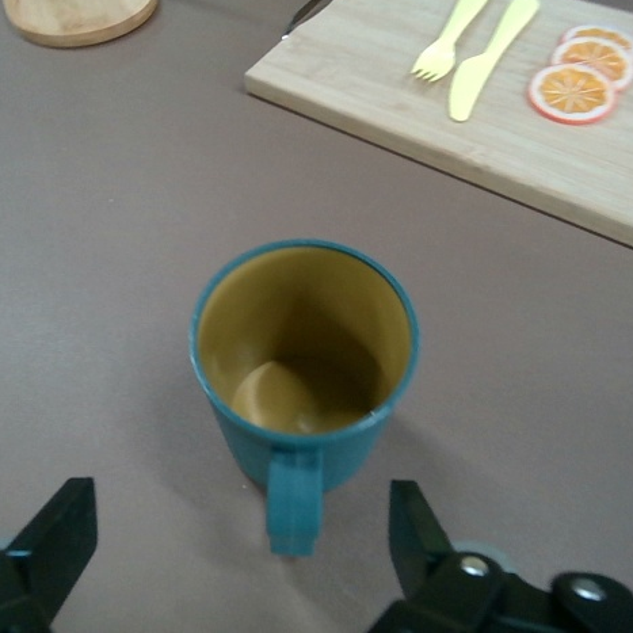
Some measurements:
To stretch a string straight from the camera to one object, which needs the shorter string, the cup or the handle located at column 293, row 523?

The handle

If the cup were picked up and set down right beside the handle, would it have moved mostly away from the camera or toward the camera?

Toward the camera

